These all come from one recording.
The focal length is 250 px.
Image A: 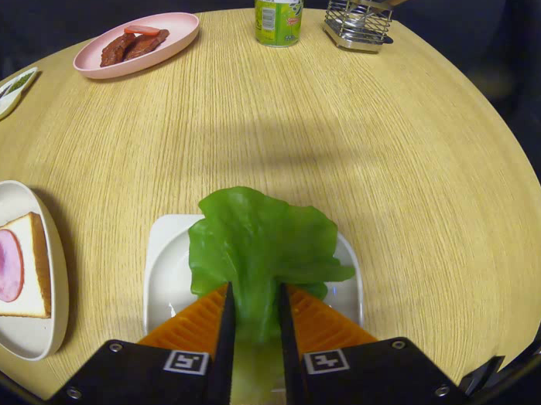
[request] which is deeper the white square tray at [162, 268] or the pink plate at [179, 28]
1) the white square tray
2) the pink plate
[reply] 2
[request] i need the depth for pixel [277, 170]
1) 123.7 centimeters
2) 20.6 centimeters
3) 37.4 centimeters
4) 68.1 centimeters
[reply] 2
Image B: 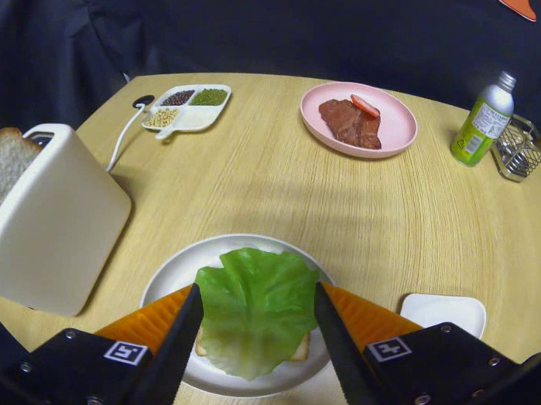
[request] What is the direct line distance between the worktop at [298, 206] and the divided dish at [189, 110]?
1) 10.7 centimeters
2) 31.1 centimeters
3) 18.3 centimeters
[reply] 2
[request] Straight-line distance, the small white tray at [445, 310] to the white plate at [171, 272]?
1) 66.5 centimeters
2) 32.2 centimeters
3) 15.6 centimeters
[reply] 2
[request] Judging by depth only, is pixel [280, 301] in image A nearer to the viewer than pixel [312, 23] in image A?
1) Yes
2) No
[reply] 1
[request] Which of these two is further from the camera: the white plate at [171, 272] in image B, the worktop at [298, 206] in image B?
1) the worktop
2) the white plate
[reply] 1
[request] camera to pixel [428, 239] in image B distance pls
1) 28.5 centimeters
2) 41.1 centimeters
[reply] 1
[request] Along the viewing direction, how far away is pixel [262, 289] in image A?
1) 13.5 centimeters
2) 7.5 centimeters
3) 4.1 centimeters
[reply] 1
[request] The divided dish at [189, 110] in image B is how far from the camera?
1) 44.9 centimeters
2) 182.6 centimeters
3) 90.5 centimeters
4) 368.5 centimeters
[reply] 1
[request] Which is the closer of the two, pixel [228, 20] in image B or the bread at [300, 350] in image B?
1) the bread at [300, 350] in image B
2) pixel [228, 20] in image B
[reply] 1
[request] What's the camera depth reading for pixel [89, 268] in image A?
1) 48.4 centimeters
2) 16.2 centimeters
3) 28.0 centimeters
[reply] 2
